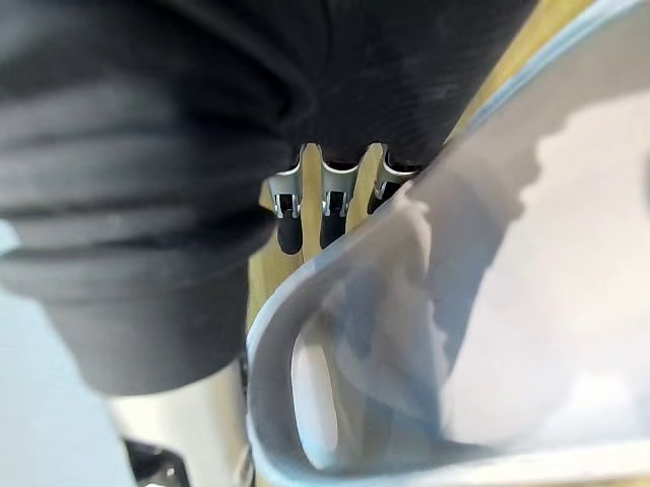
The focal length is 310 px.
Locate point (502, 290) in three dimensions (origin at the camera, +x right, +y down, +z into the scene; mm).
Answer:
(75, 14, 123)

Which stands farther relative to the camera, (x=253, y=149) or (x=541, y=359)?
(x=541, y=359)

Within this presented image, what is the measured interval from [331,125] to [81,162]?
0.049 meters

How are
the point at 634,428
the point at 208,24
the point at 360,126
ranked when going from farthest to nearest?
1. the point at 634,428
2. the point at 360,126
3. the point at 208,24

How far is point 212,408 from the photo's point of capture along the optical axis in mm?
60

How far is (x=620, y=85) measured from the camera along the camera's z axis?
104 millimetres

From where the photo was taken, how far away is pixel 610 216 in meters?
0.112

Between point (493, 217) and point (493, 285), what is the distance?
0.091ft

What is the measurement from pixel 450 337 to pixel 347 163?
0.083 m

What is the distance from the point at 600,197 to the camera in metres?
0.102

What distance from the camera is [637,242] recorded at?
10.9 centimetres

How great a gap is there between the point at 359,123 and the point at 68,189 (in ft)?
0.187

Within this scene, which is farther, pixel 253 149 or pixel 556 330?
pixel 556 330

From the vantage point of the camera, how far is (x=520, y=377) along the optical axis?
0.115 m

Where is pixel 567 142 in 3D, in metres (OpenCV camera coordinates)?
(0.081, -0.037, 0.098)

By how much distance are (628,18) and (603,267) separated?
3.40 inches

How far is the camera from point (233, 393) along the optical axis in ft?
0.212

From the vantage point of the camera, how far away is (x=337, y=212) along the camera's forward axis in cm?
14.0

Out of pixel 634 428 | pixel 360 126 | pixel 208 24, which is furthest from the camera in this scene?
pixel 634 428

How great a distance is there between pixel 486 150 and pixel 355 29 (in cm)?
7.6

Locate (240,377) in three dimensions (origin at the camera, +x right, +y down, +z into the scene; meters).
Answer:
(-0.017, 0.027, 0.068)

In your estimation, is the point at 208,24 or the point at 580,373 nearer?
the point at 208,24

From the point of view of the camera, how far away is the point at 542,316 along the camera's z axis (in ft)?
0.380
